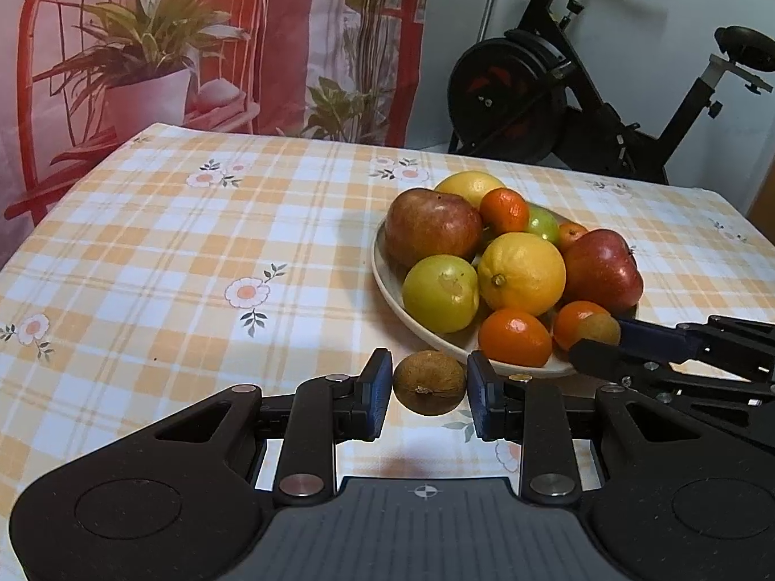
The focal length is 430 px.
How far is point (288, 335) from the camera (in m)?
0.248
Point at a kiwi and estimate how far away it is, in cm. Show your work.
Location: (427, 380)
Edge pixels: (429, 350), (429, 415)
Size in the image = 415 − 350 = 65 px
True size ≈ 2.3 cm
Depth = focal length × true size ÷ size in the image = 430 × 2.3 ÷ 65 = 15.2 cm
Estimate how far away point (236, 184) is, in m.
0.379
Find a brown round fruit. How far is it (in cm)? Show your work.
Location: (427, 224)
Edge pixels: (384, 231), (481, 219)
Size in the image = √((481 − 384)² + (231 − 219)²) = 98 px
True size ≈ 6.5 cm
Depth = focal length × true size ÷ size in the image = 430 × 6.5 ÷ 98 = 28.5 cm
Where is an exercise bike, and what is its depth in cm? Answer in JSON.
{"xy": [509, 110], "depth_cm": 137.2}
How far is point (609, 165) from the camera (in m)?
1.236
